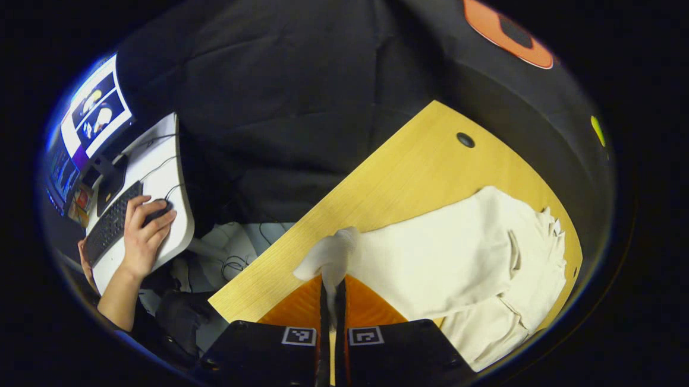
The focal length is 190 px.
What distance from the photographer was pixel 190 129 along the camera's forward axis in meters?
0.487

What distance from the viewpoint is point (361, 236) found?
0.808 feet

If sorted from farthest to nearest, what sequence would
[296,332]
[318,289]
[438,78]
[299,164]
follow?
[299,164], [438,78], [318,289], [296,332]

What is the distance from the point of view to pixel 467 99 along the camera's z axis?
1.334 ft

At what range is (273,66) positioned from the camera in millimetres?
416

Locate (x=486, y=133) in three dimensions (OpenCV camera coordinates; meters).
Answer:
(0.413, -0.200, 0.412)

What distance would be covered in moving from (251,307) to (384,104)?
77.3 centimetres

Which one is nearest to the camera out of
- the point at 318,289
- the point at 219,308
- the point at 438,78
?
the point at 318,289

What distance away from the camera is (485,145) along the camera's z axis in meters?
0.382

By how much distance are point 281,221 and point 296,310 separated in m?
1.020

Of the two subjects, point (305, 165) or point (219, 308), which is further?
point (305, 165)

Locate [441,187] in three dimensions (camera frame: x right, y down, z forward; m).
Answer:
(0.169, -0.014, 0.301)

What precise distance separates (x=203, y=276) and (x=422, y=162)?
1190mm

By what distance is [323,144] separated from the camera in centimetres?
75.2

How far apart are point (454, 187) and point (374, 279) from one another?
228 millimetres

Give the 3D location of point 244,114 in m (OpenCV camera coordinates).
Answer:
(-0.338, -0.312, 0.537)

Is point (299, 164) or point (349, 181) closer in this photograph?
point (349, 181)

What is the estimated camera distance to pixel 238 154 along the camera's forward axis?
0.670m

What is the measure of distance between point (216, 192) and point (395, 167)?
85.9cm

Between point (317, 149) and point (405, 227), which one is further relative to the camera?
point (317, 149)

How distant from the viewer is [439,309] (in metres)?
0.186

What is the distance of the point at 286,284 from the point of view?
0.209m

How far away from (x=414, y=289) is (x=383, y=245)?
0.084 metres
